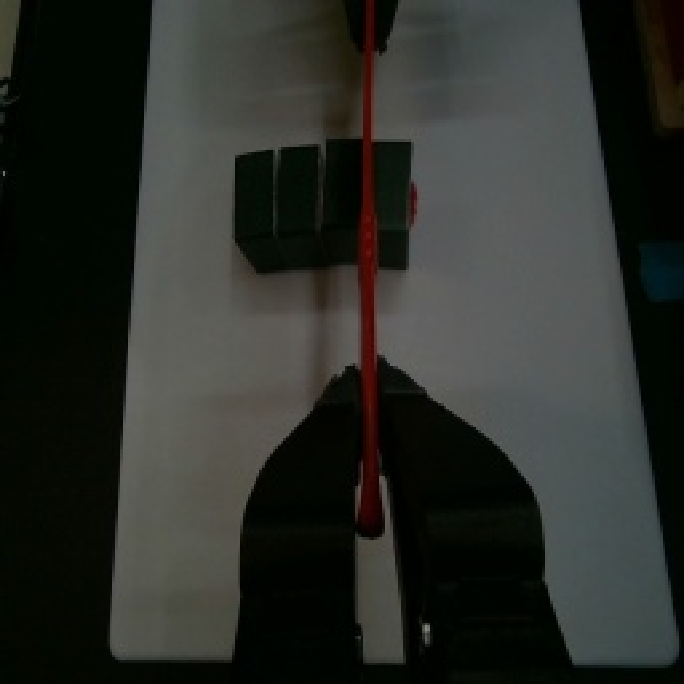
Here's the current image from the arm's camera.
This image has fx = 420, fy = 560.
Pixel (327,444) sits 0.094 m from the camera.
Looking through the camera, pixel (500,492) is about 0.075 m away.
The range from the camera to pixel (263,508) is 0.076 m.
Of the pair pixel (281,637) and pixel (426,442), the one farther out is pixel (426,442).
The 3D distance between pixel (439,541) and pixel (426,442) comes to 0.023 m.
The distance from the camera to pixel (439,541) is 0.072 m.
